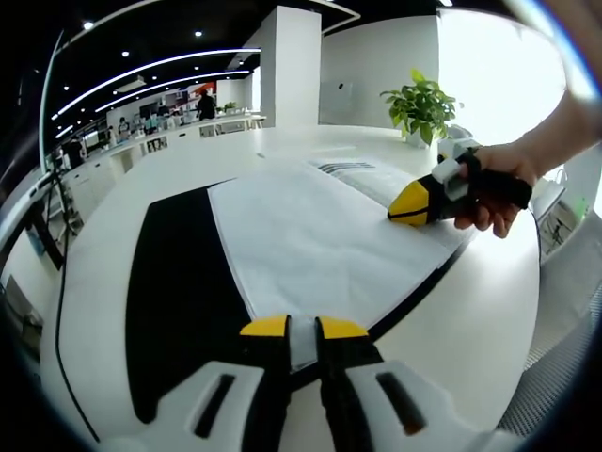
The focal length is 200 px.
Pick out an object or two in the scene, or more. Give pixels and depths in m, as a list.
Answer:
- potted plant [421, 103]: 0.601 m

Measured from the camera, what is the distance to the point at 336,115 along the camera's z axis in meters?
3.142

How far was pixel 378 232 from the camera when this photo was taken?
0.633 feet

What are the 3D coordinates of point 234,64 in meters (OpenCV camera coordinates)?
(-2.250, -5.282, 4.577)

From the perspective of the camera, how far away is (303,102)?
253.9cm

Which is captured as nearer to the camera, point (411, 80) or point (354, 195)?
point (354, 195)

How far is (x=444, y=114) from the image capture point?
55.6 centimetres

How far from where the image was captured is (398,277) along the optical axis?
0.480 feet

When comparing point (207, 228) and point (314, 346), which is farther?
point (207, 228)

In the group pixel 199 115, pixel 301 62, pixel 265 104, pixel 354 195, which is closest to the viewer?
pixel 354 195

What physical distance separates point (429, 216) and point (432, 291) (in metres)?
0.094

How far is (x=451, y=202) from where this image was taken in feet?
0.572

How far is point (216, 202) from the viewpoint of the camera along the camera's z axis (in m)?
0.257

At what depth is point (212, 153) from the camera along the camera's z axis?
0.523 m

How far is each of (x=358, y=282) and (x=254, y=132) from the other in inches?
35.02

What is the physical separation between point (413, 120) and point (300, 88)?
2375mm

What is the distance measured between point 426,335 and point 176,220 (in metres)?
0.293

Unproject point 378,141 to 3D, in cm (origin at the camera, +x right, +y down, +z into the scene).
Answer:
(30.2, -33.9, 70.5)
